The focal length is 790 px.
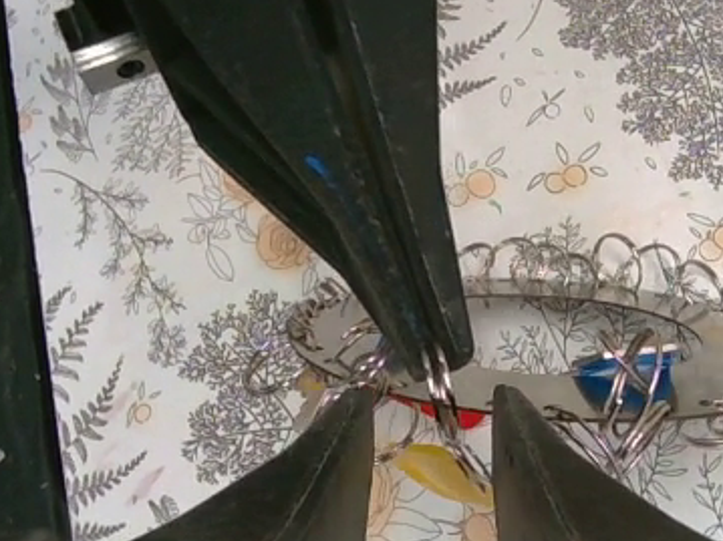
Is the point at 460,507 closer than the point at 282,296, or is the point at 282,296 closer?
the point at 460,507

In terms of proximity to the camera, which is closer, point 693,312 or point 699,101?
point 693,312

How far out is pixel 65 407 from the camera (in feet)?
1.098

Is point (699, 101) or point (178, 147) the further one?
point (178, 147)

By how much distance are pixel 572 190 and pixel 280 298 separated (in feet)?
0.401

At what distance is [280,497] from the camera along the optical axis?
0.091 metres

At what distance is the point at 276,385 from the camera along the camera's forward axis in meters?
0.307

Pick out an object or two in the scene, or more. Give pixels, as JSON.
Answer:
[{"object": "blue-headed key", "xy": [623, 377]}, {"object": "keyring", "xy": [677, 338]}]

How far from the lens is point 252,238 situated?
33.7 cm

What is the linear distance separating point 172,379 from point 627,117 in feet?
0.680

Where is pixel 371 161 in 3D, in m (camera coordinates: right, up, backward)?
(0.002, 0.019, -0.138)

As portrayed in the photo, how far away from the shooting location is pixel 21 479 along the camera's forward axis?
0.332 meters

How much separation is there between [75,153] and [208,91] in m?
0.261

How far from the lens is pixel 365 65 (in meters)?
0.127

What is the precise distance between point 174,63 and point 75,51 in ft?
0.103

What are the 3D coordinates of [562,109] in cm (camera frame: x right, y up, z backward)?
(8.0, 6.4, -31.2)

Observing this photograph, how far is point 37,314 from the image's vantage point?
363 millimetres

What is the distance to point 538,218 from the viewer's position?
11.71 inches
